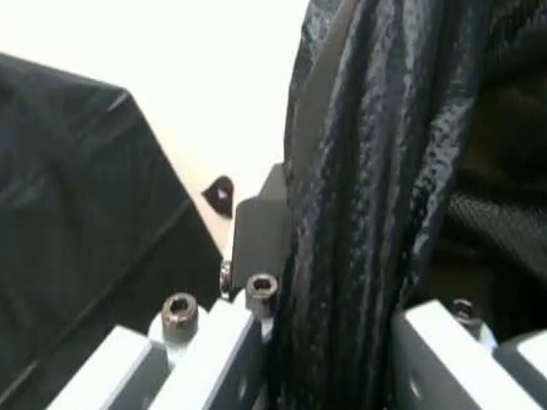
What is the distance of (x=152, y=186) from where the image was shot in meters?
0.49

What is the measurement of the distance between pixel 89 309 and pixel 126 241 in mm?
67

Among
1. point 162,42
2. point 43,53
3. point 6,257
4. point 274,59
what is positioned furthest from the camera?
point 274,59

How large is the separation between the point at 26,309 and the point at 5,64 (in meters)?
0.19

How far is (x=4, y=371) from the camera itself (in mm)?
364

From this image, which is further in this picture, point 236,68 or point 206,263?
point 236,68

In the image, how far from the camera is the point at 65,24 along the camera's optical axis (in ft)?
1.53

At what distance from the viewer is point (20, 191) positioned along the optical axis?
391 mm

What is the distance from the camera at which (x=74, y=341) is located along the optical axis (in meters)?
0.41

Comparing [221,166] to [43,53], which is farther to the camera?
[221,166]

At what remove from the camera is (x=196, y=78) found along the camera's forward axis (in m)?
0.58

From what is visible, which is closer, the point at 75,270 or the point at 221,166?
the point at 75,270

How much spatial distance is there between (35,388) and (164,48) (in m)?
0.35

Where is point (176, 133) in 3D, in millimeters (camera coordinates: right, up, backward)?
(-132, 73, -546)

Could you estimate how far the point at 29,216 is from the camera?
39.4 cm

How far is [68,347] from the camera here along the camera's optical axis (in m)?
0.41

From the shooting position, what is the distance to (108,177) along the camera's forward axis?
0.45 metres

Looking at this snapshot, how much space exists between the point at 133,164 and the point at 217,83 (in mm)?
179

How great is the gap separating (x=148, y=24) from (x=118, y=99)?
110 mm

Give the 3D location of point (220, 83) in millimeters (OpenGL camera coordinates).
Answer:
(-80, 136, -602)

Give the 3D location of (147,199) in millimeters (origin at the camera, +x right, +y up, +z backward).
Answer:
(-150, 5, -480)

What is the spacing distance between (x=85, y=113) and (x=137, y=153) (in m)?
0.07

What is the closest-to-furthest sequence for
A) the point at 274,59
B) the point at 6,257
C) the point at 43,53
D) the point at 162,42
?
1. the point at 6,257
2. the point at 43,53
3. the point at 162,42
4. the point at 274,59
